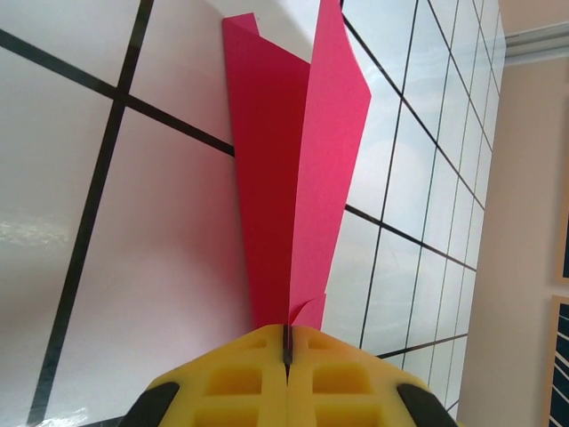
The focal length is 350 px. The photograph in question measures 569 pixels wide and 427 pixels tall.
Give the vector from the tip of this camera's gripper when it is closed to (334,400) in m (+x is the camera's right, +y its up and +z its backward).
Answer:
(0.007, 0.004, 0.036)

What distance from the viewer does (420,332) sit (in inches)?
14.03

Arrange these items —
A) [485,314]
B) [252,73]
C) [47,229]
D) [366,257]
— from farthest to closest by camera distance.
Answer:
[485,314], [366,257], [252,73], [47,229]

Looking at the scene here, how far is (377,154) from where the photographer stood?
244mm

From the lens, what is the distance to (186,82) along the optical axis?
12.2cm

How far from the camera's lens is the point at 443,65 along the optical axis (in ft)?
1.13

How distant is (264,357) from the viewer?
0.07 metres

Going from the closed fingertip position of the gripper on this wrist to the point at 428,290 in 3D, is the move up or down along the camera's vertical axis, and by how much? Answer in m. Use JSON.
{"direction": "down", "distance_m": 0.044}

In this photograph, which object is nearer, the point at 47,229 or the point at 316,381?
the point at 316,381

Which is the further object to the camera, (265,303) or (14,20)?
(265,303)

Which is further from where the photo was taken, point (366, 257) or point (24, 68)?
point (366, 257)

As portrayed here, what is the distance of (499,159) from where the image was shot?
0.62 m

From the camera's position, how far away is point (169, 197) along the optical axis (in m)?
0.12

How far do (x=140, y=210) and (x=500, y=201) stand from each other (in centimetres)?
65.8

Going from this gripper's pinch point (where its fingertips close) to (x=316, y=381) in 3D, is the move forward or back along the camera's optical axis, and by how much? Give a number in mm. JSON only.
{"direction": "back", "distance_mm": 27}

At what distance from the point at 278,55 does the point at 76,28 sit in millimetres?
79

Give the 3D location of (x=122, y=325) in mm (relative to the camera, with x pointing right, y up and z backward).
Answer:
(-51, -35, -112)

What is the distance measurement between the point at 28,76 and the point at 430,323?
1.319ft

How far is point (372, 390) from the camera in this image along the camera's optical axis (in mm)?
63

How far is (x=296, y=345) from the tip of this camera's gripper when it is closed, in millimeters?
17

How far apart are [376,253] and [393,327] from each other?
0.08 metres

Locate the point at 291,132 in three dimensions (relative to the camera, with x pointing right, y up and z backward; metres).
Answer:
(0.004, 0.035, -0.150)

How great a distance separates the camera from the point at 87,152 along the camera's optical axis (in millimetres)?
99

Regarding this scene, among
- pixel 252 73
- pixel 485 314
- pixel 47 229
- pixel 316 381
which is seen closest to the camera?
pixel 316 381

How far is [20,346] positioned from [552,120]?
0.76 m

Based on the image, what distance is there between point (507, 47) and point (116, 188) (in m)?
0.78

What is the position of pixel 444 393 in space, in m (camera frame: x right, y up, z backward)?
(0.212, -0.234, -0.459)
